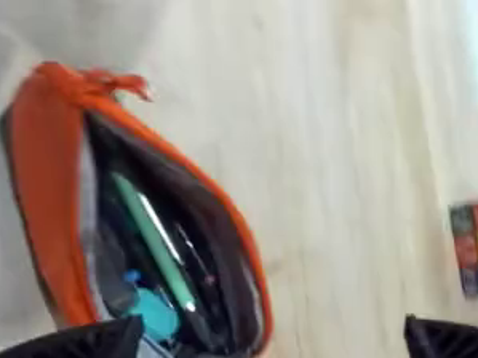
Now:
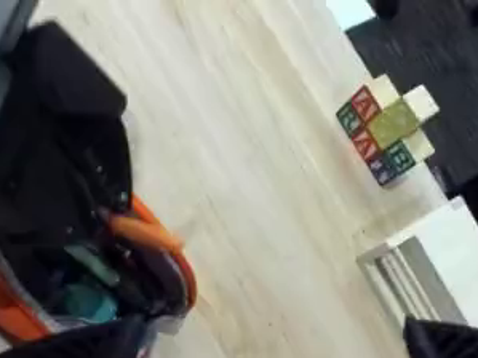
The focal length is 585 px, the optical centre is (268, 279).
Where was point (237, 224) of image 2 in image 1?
[318, 282]
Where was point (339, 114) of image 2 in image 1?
[454, 211]
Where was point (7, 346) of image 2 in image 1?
[57, 323]
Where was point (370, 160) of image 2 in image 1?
[464, 266]
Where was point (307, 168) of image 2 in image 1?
[403, 251]
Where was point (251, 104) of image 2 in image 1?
[375, 168]
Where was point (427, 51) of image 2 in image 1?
out of view
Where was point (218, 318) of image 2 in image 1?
out of view
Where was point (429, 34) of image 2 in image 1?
out of view
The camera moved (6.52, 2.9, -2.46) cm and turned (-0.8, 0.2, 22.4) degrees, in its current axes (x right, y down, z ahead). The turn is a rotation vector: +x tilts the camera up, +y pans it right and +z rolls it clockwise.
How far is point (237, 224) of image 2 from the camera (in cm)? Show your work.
In image 1: (318, 282)
Lens distortion: small
With the camera's turn undone = (318, 282) rotated by (0.8, -0.2, -22.4) degrees = (312, 255)
Disparity in x = 312 - 237 = 75 px
Pixels from centre = 312 - 268 = 44 px
Depth = (focal length × move right - pixels from centre × move ahead) / disparity = (585 × 6.52 - 44 × (-2.46)) / 75 = (3814.2 - (-108.24)) / 75 = 3922.44 / 75 = 52.3 cm
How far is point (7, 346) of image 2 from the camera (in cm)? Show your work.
In image 1: (57, 323)
Lens distortion: small
With the camera's turn undone = (57, 323) rotated by (0.8, -0.2, -22.4) degrees = (86, 392)
Disparity in x = 86 - 7 = 79 px
Pixels from centre = 86 - 268 = -182 px
Depth = (focal length × move right - pixels from centre × move ahead) / disparity = (585 × 6.52 - (-182) × (-2.46)) / 79 = (3814.2 - 447.72) / 79 = 3366.48 / 79 = 42.6 cm
